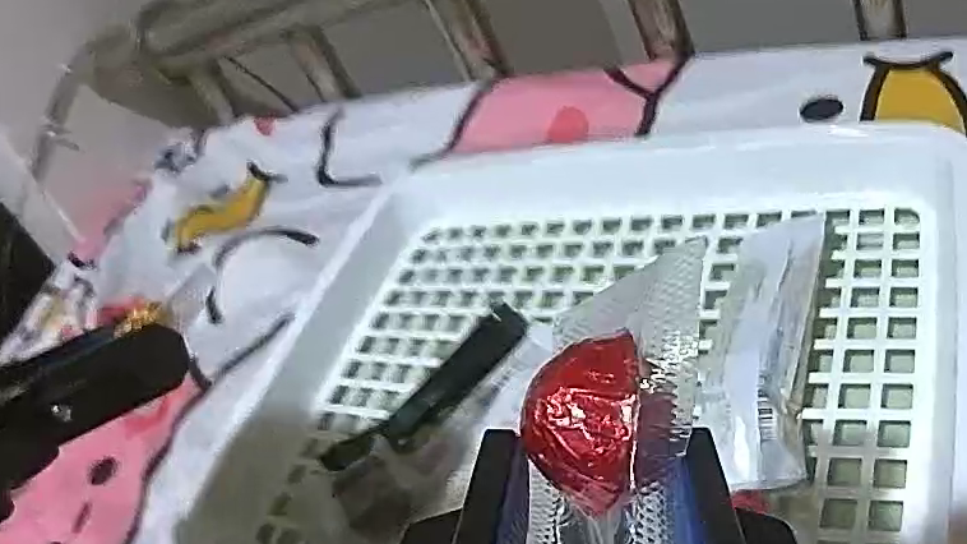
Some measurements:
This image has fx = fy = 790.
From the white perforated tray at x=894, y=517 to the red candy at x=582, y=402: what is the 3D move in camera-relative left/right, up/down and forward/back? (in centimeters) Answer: 9.9 cm left, 6.4 cm up, 11.7 cm back
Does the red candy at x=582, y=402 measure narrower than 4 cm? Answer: Yes
